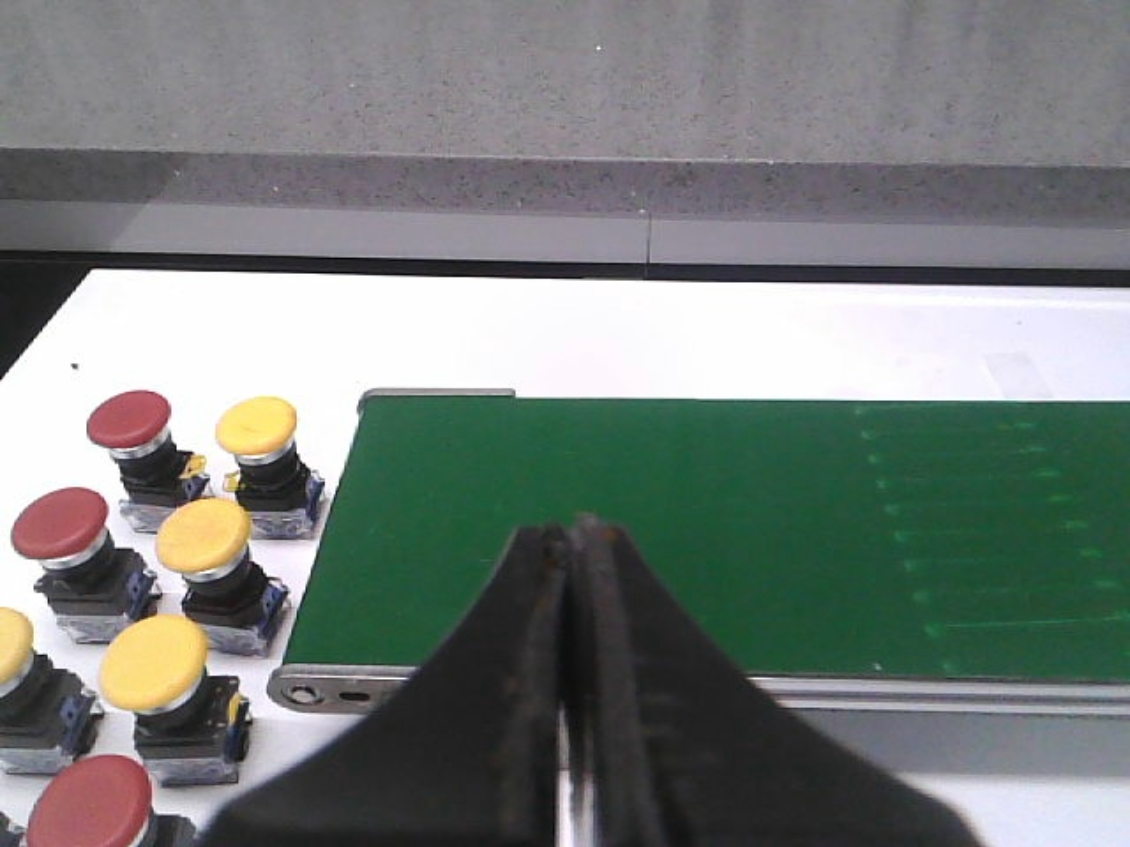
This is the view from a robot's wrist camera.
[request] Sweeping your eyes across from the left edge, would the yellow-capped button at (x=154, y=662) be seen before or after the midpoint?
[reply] Before.
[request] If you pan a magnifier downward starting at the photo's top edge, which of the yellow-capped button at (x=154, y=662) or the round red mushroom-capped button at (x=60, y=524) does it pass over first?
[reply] The round red mushroom-capped button.
